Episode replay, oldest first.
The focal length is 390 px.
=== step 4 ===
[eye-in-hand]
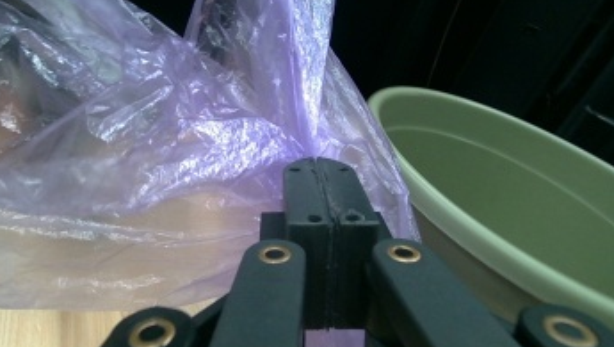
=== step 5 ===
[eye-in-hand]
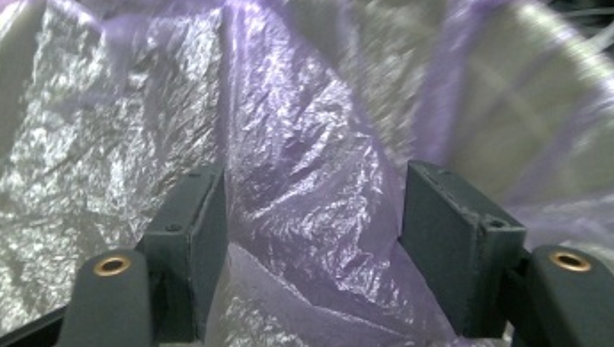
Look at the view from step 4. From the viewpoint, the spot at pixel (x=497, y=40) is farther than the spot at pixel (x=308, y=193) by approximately 129.7 cm.
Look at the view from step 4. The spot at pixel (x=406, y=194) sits 16.0 cm from the camera.
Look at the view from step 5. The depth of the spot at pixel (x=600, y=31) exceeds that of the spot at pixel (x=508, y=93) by 142.9 cm.
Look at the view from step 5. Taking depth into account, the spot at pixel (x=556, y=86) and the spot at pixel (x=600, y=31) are 188.9 cm apart.
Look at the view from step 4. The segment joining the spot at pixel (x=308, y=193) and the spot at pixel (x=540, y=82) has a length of 160.0 cm.
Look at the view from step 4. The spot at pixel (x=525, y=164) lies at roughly 32.8 cm from the camera.
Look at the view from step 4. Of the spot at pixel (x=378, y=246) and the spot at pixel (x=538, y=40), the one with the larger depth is the spot at pixel (x=538, y=40).
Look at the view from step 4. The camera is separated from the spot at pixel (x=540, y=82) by 142.1 cm.
